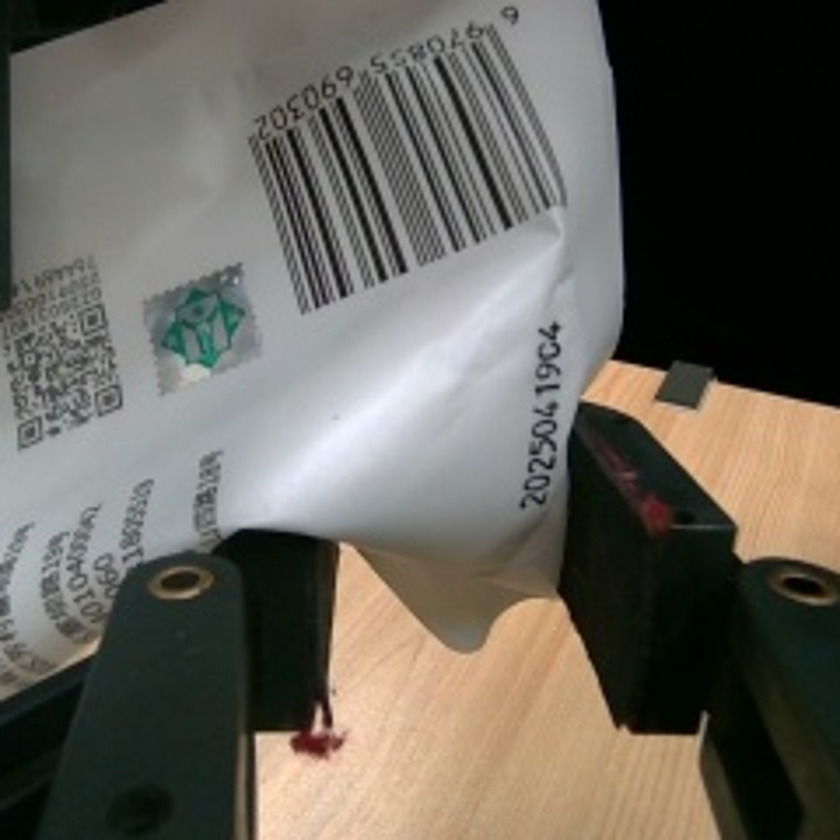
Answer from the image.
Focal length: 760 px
> 0.05 m wide hole, the barcode at x=411, y=169 pass or not
(yes/no)
Yes.
> What is the longest dimension of the barcode at x=411, y=169 in m? Reply in plain English.
0.028 m or so.
